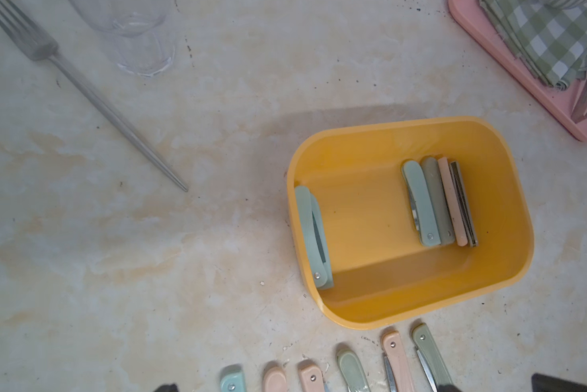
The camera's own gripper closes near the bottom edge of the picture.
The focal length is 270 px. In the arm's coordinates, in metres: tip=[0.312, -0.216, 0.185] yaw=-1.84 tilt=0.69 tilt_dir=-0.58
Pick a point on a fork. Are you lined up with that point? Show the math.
Fork: at (36, 43)
Going straight down, the gripper lands at: (250, 322)
Error right in the image ≈ -0.204 m
Error up in the image ≈ 0.239 m
Image right, in the arm's axes = (cos(yaw), sin(yaw)) = (cos(-1.84), sin(-1.84)) = (-0.266, -0.964)
Image up, in the arm's axes = (-sin(yaw), cos(yaw)) = (0.964, -0.266)
Move = error right × image right + error up × image up = -0.204 × (-0.266, -0.964) + 0.239 × (0.964, -0.266) = (0.285, 0.133) m
New position = tip + move = (0.312, -0.216) + (0.285, 0.133) = (0.597, -0.083) m
Length of the move = √(0.285² + 0.133²) = 0.315 m
Lined up (within 0.02 m)? 0.315 ≥ 0.02, so no
